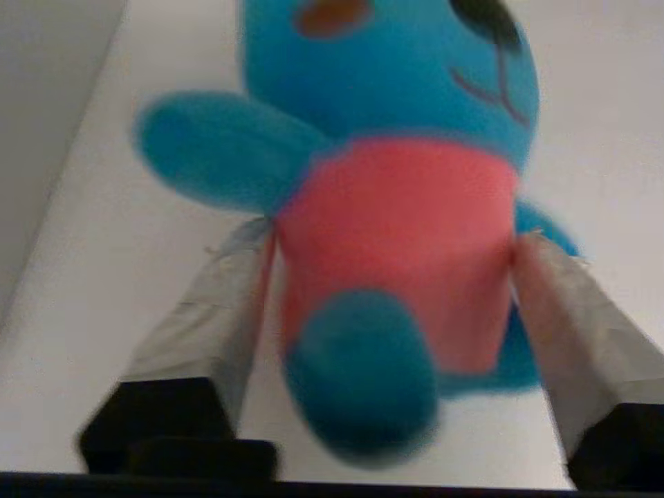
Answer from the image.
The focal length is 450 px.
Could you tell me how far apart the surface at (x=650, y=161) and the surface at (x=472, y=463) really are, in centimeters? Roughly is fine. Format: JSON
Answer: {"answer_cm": 17}
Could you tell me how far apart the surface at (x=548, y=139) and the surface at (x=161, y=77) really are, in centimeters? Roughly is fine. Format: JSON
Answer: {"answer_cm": 19}
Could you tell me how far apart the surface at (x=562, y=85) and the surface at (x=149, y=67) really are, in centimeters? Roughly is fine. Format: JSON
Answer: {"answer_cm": 20}
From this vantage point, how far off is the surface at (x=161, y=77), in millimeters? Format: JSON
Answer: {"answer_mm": 213}
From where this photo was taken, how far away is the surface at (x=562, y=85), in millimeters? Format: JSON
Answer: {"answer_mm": 227}
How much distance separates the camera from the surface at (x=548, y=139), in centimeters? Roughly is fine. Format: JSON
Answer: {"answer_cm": 21}
